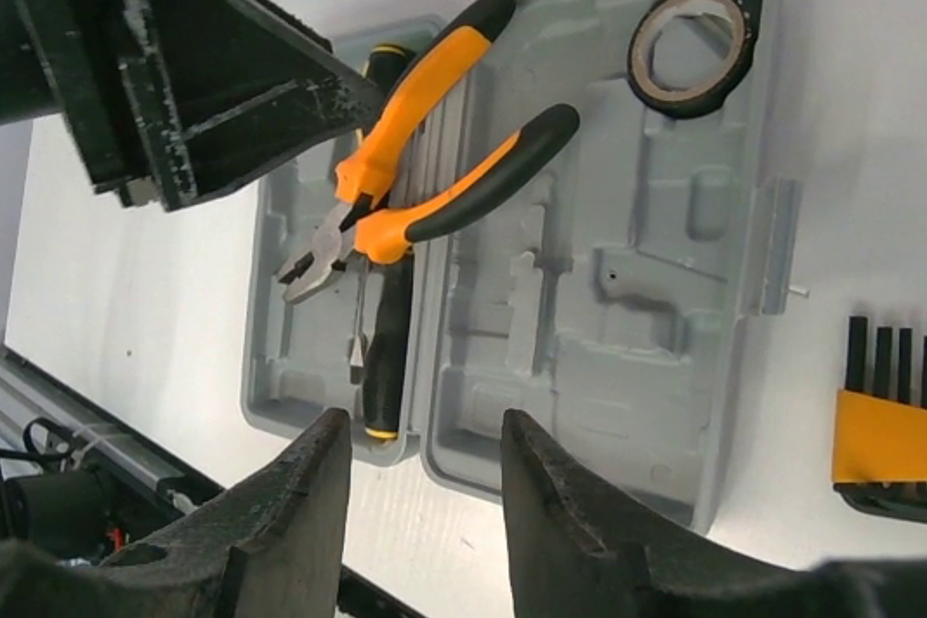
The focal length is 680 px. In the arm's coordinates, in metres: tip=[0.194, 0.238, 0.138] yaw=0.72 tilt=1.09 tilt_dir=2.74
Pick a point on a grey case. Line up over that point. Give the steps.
Grey case: pixel (591, 304)
Where the gripper would land: (643, 398)
Offset right in the picture ~ -0.016 m
Offset up in the picture ~ 0.035 m
Picture right, in the arm's axes = (cos(yaw), sin(yaw)) = (cos(0.72), sin(0.72)) = (0.752, 0.659)
Picture up, in the arm's axes = (-sin(yaw), cos(yaw)) = (-0.659, 0.752)
Move = offset right * picture right + offset up * picture up = -0.016 * (0.752, 0.659) + 0.035 * (-0.659, 0.752) = (-0.035, 0.016) m
Goal = tip + move = (0.194, 0.238) + (-0.035, 0.016) = (0.159, 0.254) m
Length of the move = sqrt((-0.035)**2 + 0.016**2) = 0.038 m
Lined up already (within 0.02 m)? 0.038 >= 0.02, so no
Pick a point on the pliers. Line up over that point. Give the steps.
Pliers: pixel (360, 223)
Where the gripper would land: (643, 398)
Offset right in the picture ~ -0.108 m
Offset up in the picture ~ 0.072 m
Picture right, in the arm's axes = (cos(yaw), sin(yaw)) = (cos(0.72), sin(0.72)) = (0.752, 0.659)
Picture up, in the arm's axes = (-sin(yaw), cos(yaw)) = (-0.659, 0.752)
Move = offset right * picture right + offset up * picture up = -0.108 * (0.752, 0.659) + 0.072 * (-0.659, 0.752) = (-0.129, -0.017) m
Goal = tip + move = (0.194, 0.238) + (-0.129, -0.017) = (0.065, 0.221) m
Length of the move = sqrt((-0.129)**2 + (-0.017)**2) = 0.130 m
Lined up already (within 0.02 m)? 0.130 >= 0.02, so no
